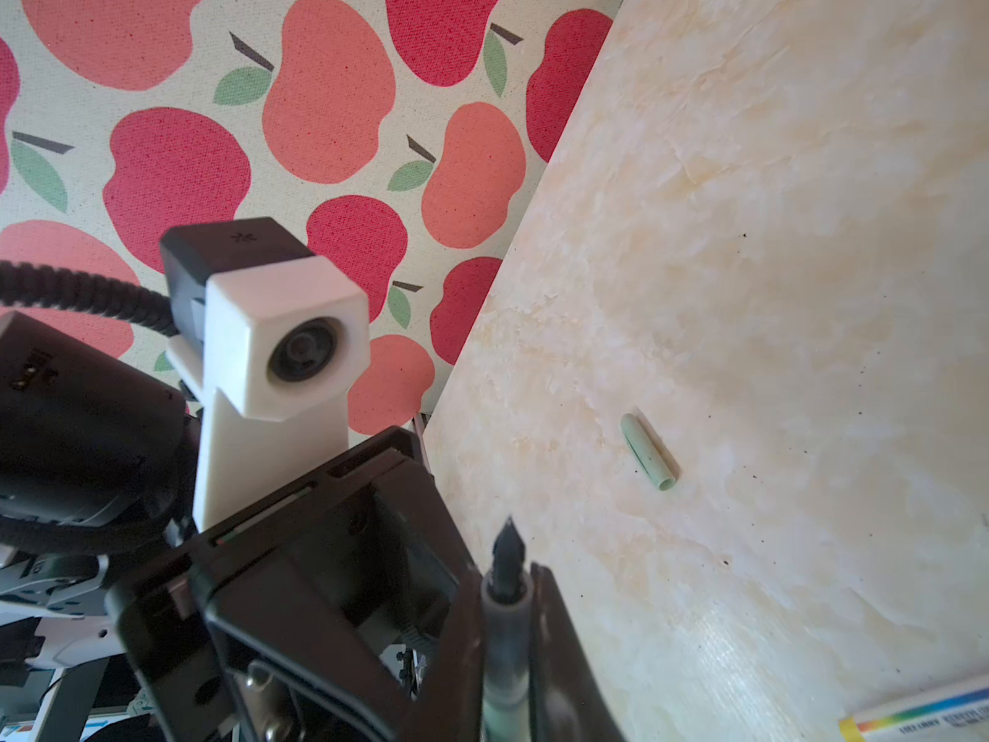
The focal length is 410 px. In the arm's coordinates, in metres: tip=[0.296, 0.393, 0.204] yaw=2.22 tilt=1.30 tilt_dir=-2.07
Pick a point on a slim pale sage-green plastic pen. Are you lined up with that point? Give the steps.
Slim pale sage-green plastic pen: pixel (505, 632)
Spot straight below the gripper: (853, 619)
Offset right in the image ≈ 0.013 m, after correcting for the viewing angle (in raw pixels, the point is left of the landing spot)
Offset up in the image ≈ -0.008 m
Image right, in the arm's axes = (cos(yaw), sin(yaw)) = (cos(2.22), sin(2.22)) = (-0.605, 0.797)
Image up, in the arm's axes = (-sin(yaw), cos(yaw)) = (-0.797, -0.605)
Move = offset right × image right + offset up × image up = 0.013 × (-0.605, 0.797) + (-0.008) × (-0.797, -0.605) = (-0.001, 0.015) m
New position = tip + move = (0.296, 0.393) + (-0.001, 0.015) = (0.295, 0.408) m
Length of the move = √((-0.001)² + 0.015²) = 0.015 m
Lined up (within 0.02 m)? 0.015 < 0.02, so yes
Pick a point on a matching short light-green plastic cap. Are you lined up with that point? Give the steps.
Matching short light-green plastic cap: pixel (648, 450)
Spot straight below the gripper: (853, 619)
Offset right in the image ≈ -0.079 m
Offset up in the image ≈ 0.099 m
Image right, in the arm's axes = (cos(yaw), sin(yaw)) = (cos(2.22), sin(2.22)) = (-0.605, 0.797)
Image up, in the arm's axes = (-sin(yaw), cos(yaw)) = (-0.797, -0.605)
Move = offset right × image right + offset up × image up = -0.079 × (-0.605, 0.797) + 0.099 × (-0.797, -0.605) = (-0.031, -0.123) m
New position = tip + move = (0.296, 0.393) + (-0.031, -0.123) = (0.265, 0.270) m
Length of the move = √((-0.031)² + (-0.123)²) = 0.127 m
Lined up (within 0.02 m)? 0.127 ≥ 0.02, so no
